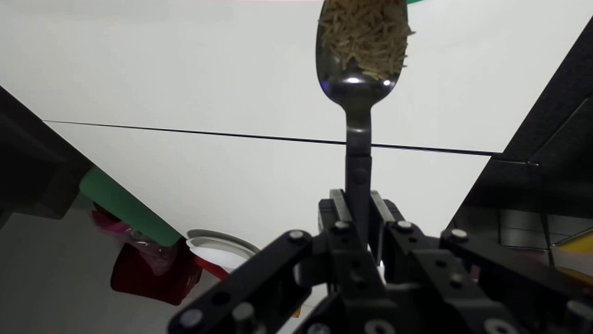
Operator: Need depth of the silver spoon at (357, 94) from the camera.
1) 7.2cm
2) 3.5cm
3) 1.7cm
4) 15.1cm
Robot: 4) 15.1cm
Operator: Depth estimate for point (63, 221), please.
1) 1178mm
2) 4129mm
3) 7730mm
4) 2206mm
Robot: 4) 2206mm
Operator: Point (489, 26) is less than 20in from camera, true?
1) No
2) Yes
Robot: 2) Yes
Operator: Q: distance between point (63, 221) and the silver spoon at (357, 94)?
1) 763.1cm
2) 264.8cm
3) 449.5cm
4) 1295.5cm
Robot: 2) 264.8cm
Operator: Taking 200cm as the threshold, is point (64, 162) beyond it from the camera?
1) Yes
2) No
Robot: 2) No
